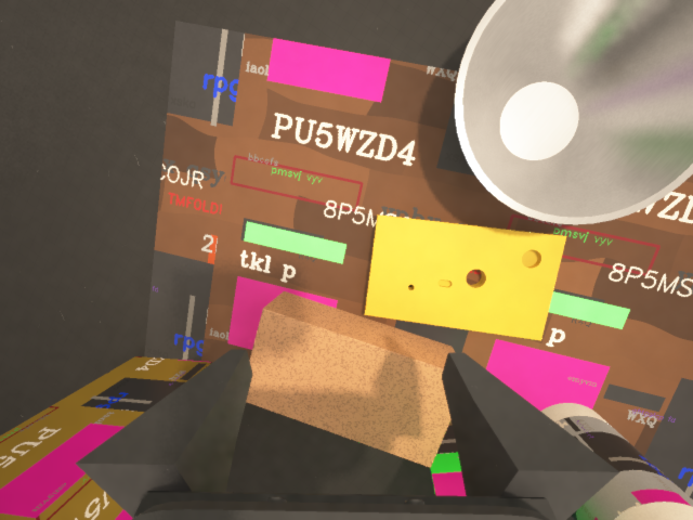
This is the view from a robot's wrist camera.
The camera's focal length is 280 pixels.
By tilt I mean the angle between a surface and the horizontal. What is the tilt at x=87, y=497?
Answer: 90 deg.
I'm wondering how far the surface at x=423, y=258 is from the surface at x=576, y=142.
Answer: 0.129 meters.
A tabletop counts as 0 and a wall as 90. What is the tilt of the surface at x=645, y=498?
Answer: 90 deg.
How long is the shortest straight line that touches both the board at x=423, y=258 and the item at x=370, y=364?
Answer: 0.005 meters.
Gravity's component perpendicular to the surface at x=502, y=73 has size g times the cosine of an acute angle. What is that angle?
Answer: 51 deg.
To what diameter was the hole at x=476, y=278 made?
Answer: 0.015 meters.
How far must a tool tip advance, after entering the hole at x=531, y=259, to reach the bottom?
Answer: 0.005 meters.
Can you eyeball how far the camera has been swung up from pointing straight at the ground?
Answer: 11 deg.
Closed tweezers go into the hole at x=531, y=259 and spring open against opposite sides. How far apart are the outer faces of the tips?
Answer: 0.014 meters.
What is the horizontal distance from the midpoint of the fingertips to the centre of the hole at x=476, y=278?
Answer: 0.088 meters.
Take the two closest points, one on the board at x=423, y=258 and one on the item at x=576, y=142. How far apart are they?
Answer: 0.032 meters.
